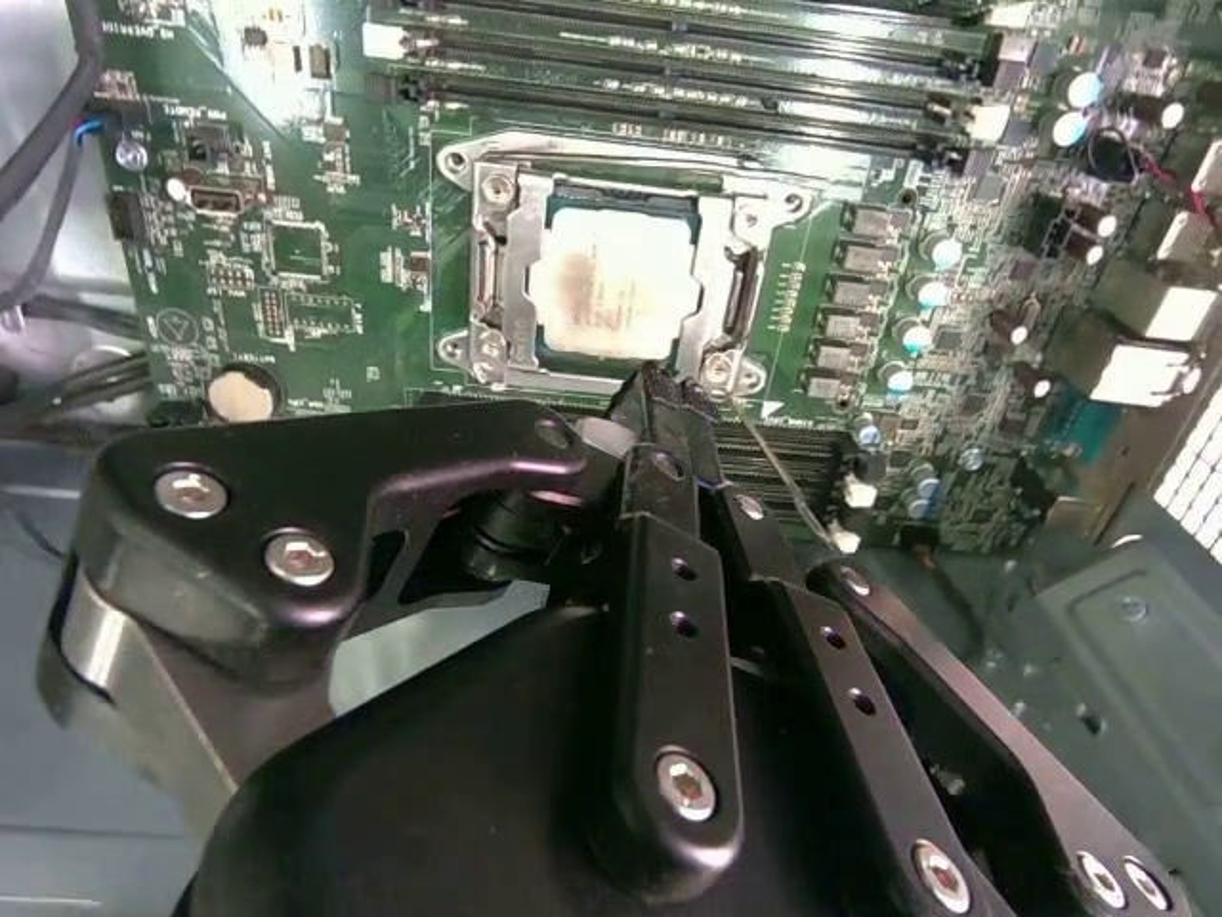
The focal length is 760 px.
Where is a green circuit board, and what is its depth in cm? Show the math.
Position in the image: (302, 211)
Endpoints: (130, 275), (1096, 275)
Span in pixels = 1096 - 130 = 966 px
Physical span ≈ 28.6 cm
Distance = focal length · physical span / span in pixels = 760 · 28.6 / 966 = 22.5 cm
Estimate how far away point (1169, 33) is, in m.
0.189
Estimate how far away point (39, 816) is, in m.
0.164
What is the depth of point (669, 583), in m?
0.088
